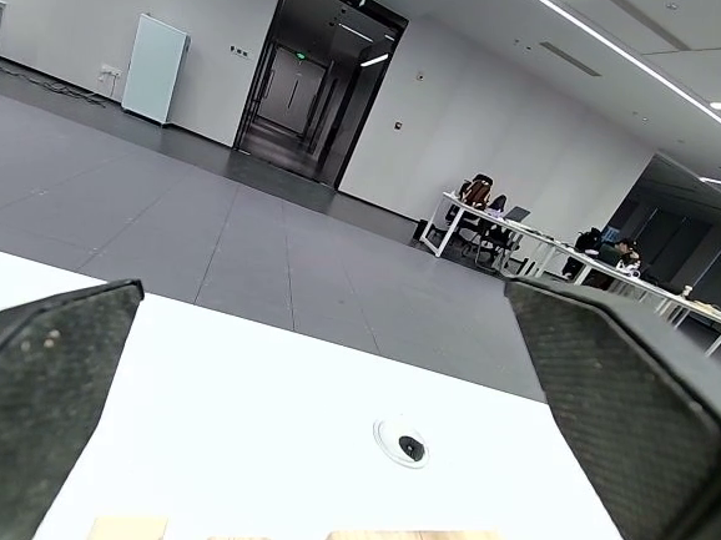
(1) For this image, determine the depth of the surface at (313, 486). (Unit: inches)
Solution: 11.3 inches
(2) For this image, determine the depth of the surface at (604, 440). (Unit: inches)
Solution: 2.5 inches
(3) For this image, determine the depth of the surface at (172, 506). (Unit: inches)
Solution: 9.0 inches
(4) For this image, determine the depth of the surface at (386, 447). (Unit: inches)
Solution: 14.1 inches
